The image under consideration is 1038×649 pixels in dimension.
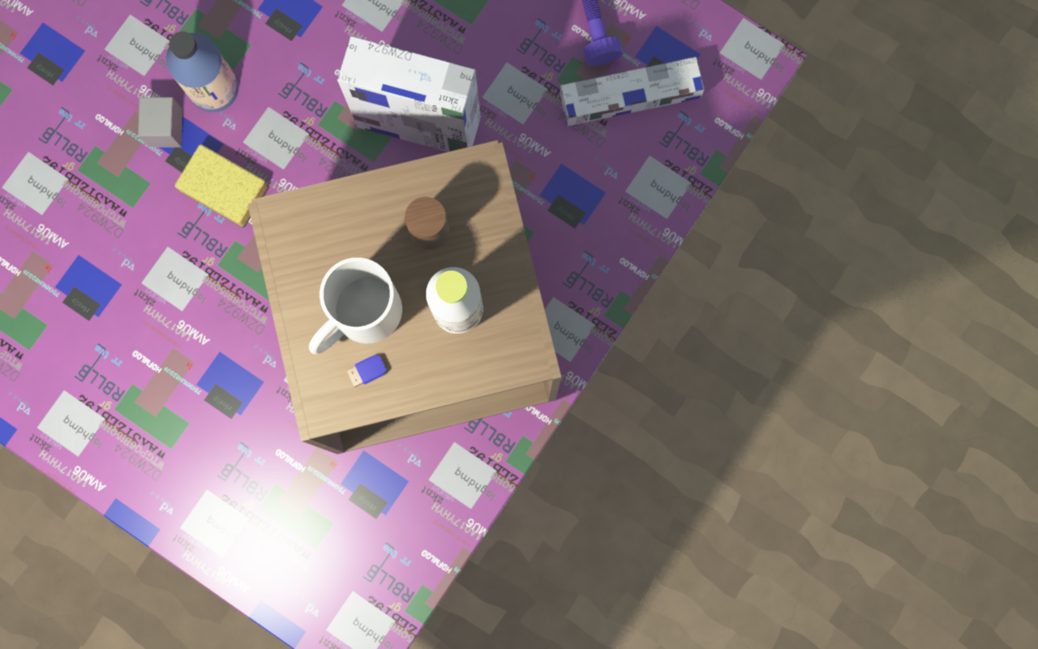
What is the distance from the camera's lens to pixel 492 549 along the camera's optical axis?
251.3cm

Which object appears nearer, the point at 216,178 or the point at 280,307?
the point at 280,307

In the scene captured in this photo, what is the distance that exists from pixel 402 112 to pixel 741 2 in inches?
44.37

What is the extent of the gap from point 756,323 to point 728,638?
0.553 metres

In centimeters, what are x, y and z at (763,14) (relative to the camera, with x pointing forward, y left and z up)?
(264.3, -44.9, 56.9)

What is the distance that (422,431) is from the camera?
5.894ft

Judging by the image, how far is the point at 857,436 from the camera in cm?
253.7

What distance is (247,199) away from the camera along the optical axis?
181.1 centimetres

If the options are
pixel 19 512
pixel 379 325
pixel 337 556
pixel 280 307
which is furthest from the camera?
pixel 19 512

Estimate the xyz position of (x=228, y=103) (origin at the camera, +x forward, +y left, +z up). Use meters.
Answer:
(1.852, 0.374, 0.284)

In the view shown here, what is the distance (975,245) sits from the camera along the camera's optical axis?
8.475 ft

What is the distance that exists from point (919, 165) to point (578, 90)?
1012 mm

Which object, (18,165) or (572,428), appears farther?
(572,428)

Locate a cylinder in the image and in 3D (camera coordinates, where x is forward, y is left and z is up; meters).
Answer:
[426, 222], at (1.471, 0.094, 0.104)

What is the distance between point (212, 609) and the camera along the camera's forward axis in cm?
250.1

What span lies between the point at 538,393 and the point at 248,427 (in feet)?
1.200

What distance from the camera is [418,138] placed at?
1.827 m

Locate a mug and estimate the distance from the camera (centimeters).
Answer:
(357, 304), 152.4 centimeters

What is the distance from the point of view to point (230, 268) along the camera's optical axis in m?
1.835
